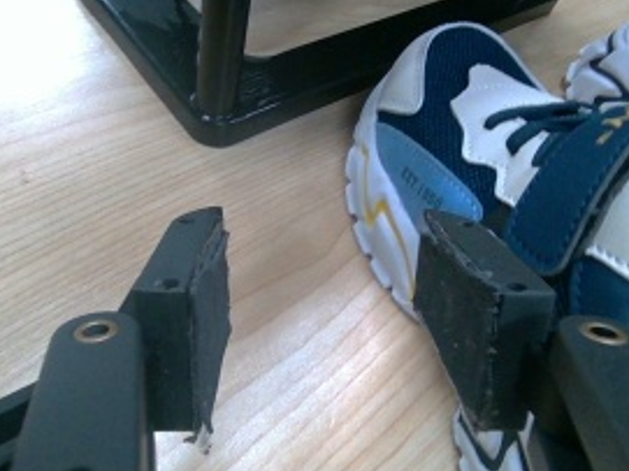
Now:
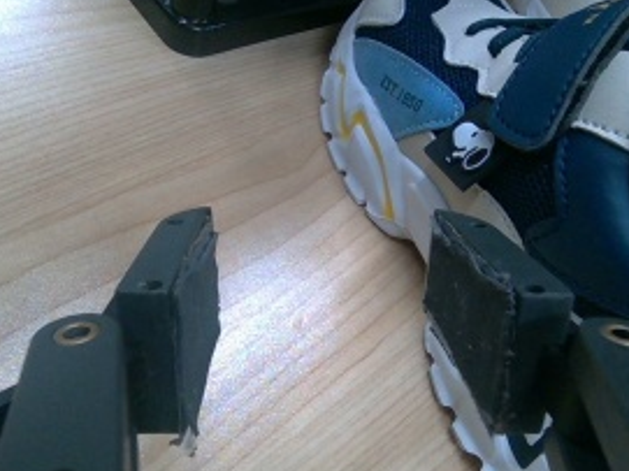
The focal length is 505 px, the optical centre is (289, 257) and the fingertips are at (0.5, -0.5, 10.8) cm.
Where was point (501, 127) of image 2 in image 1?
[516, 246]
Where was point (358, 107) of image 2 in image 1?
[381, 196]
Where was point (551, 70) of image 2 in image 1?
[565, 191]
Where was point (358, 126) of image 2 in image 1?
[381, 214]
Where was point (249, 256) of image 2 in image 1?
[275, 358]
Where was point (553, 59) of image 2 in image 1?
[567, 178]
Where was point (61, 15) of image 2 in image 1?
[97, 118]
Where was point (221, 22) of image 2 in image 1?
[244, 113]
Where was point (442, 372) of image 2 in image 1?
[470, 466]
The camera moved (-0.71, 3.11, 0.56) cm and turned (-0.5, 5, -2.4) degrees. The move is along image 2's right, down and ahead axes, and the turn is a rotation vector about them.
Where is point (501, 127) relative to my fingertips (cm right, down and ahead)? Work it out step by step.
Same point in image 1: (516, 246)
Lens distortion: small
Without the rotation = (516, 246) rotated by (0.5, -5, 2.4) degrees = (465, 250)
Disparity in y = 250 - 127 = 123 px
Pixels from centre = 250 - 257 = -7 px
Depth = (focal length * move down - pixels from centre * move ahead) / disparity = (505 * 3.11 - (-7) * 0.56) / 123 = (1570.55 - (-3.92)) / 123 = 1574.47 / 123 = 12.8 cm
Right of the camera = (x - centre x) * depth / focal length = (501 - 289) * 12.8 / 505 = 5.4 cm
Down from the camera = (y - centre y) * depth / focal length = (127 - 257) * 12.8 / 505 = -3.3 cm
Offset = (right, down, depth) - fingertips = (5.4, -3.3, 12.8) - (0.5, -0.5, 10.8) = (4.9, -2.8, 2.0) cm
Between the fingers? no
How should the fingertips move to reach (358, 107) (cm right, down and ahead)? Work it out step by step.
Same point in image 1: (381, 196)
Lens distortion: small
Without the rotation = (381, 196) rotated by (0.5, -5, 2.4) degrees = (339, 195)
Disparity in y = 195 - 107 = 88 px
Pixels from centre = 195 - 257 = -62 px
Depth = (focal length * move down - pixels from centre * move ahead) / disparity = (505 * 3.11 - (-62) * 0.56) / 88 = (1570.55 - (-34.72)) / 88 = 1605.27 / 88 = 18.2 cm
Right of the camera = (x - centre x) * depth / focal length = (358 - 289) * 18.2 / 505 = 2.5 cm
Down from the camera = (y - centre y) * depth / focal length = (107 - 257) * 18.2 / 505 = -5.4 cm
Offset = (right, down, depth) - fingertips = (2.5, -5.4, 18.2) - (0.5, -0.5, 10.8) = (2.0, -4.9, 7.4) cm
Between the fingers? no
